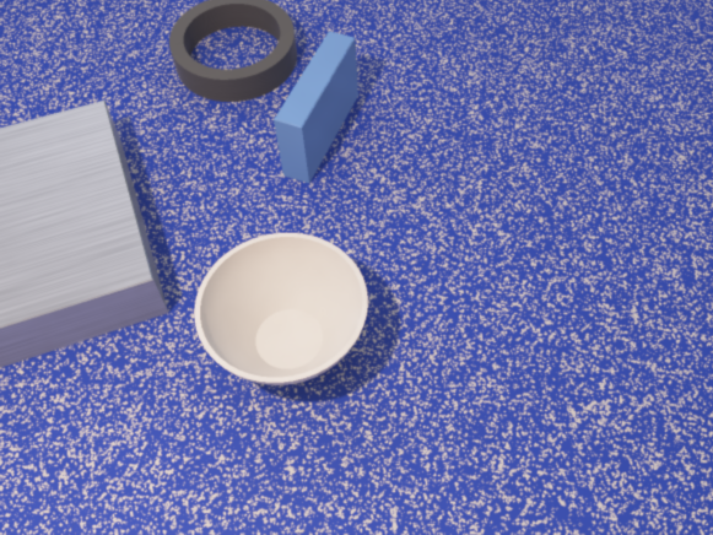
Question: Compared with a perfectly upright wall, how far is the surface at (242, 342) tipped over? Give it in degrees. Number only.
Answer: 39

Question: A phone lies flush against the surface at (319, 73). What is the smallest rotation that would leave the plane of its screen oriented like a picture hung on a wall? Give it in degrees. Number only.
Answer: 90

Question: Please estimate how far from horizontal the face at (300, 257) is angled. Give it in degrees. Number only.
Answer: 63

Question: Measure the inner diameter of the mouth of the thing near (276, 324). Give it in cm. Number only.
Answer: 9

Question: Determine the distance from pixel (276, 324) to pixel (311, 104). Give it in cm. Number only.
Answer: 15

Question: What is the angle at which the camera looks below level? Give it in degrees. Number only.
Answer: 57

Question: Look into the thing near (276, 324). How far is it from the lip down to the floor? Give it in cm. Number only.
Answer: 4

